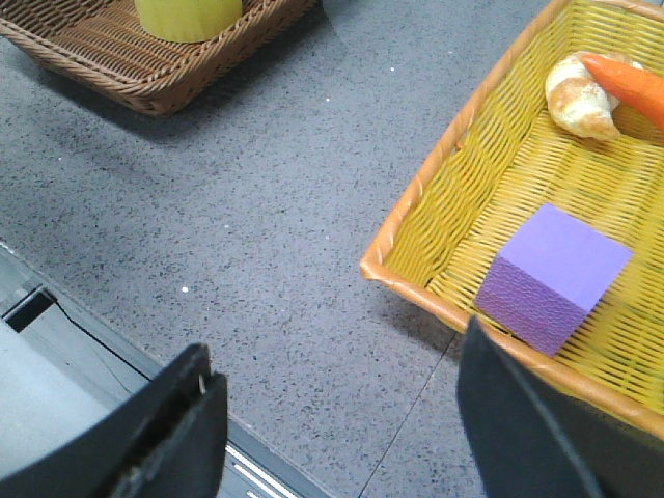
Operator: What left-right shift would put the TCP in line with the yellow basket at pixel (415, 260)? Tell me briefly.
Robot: About 2.1 in to the right.
